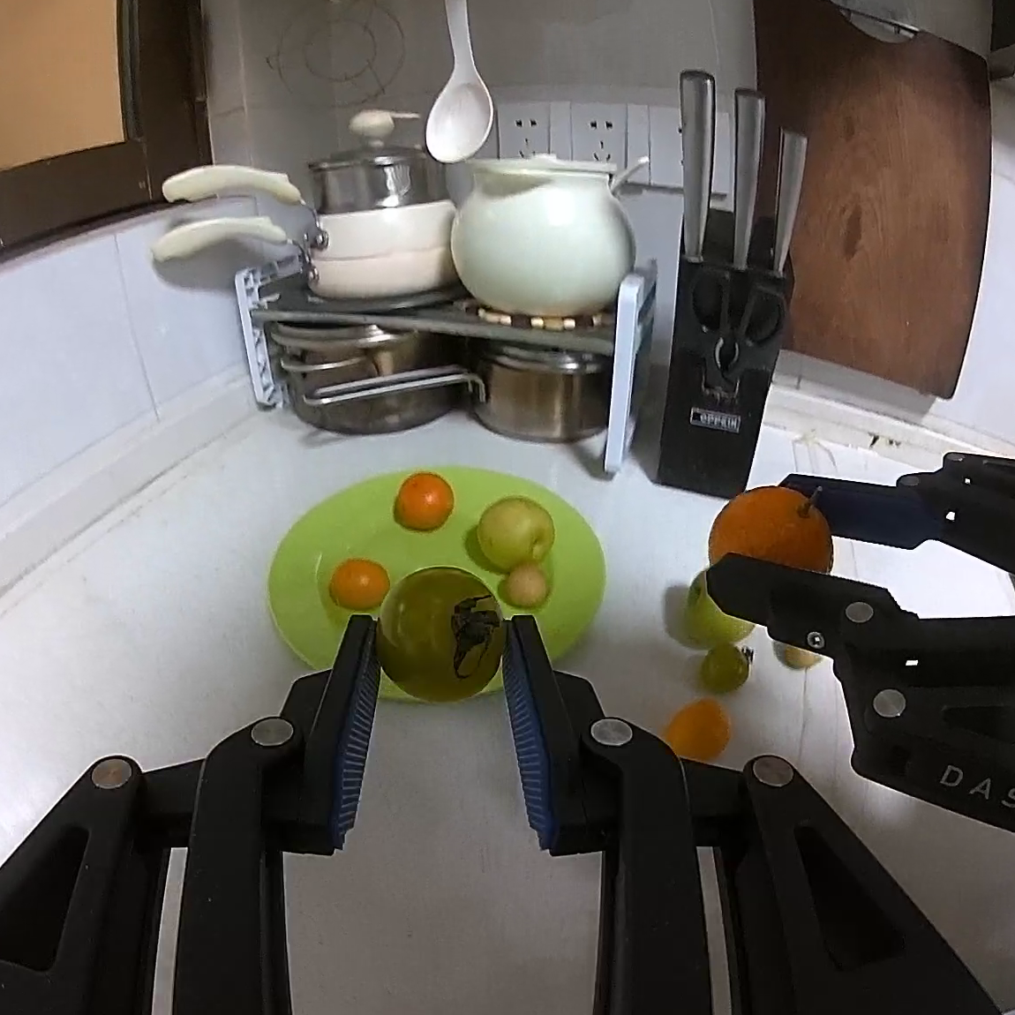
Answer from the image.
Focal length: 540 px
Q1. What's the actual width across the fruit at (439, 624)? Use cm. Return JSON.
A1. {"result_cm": 2.7}

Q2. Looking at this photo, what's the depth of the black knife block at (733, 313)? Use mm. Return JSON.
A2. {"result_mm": 330}

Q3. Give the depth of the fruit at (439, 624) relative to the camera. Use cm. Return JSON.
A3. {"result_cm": 10.7}

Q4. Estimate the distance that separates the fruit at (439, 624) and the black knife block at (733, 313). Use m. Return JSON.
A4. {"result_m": 0.341}

